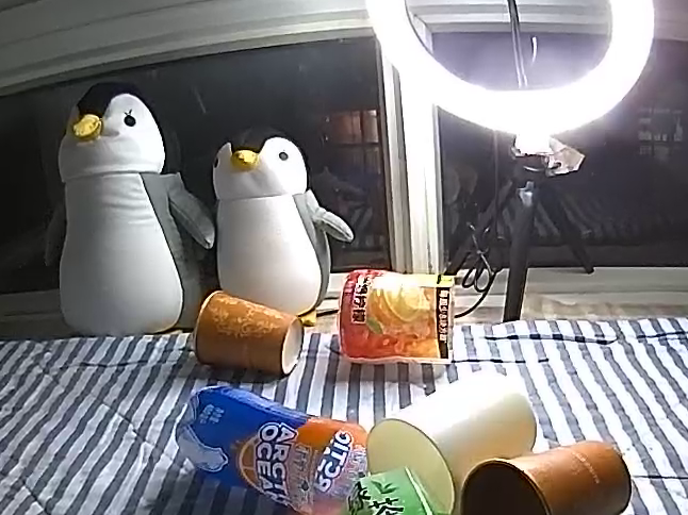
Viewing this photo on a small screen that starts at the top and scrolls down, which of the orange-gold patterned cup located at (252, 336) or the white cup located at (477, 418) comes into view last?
the white cup
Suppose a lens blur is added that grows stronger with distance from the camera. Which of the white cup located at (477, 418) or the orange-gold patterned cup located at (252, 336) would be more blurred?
the orange-gold patterned cup
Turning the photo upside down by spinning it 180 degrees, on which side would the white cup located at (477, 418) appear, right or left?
left
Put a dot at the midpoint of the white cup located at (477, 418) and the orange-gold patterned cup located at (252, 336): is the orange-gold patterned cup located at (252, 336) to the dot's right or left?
left
